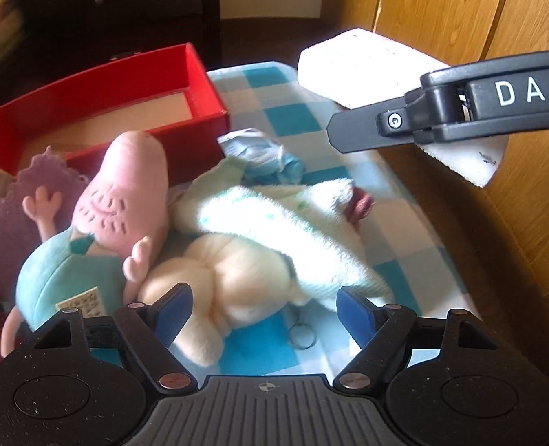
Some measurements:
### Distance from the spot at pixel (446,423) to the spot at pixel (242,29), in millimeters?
Approx. 1288 mm

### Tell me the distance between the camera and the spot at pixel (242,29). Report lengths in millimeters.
Approx. 1035 mm

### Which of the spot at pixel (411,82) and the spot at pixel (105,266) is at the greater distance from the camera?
The spot at pixel (105,266)

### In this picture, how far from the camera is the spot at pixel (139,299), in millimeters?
Approx. 169 mm

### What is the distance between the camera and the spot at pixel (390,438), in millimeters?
Approx. 43 mm

